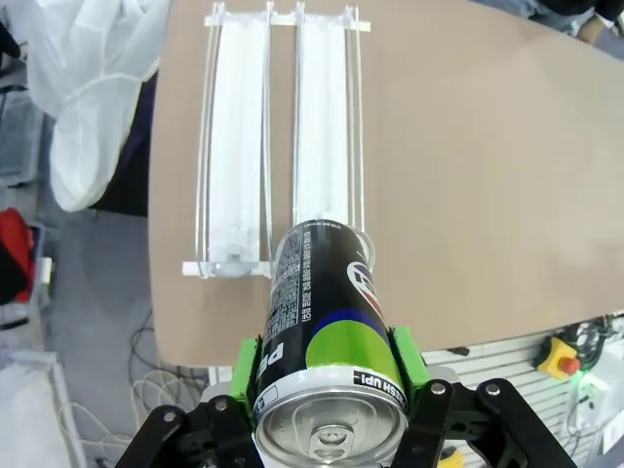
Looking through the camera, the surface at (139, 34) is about 61.4 cm away.
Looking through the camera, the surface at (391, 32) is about 46.6 cm away.
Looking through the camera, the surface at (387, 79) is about 46.7 cm away.
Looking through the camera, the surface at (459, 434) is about 9.6 cm away.
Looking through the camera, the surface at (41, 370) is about 117.8 cm away.
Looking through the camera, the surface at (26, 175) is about 107.2 cm away.
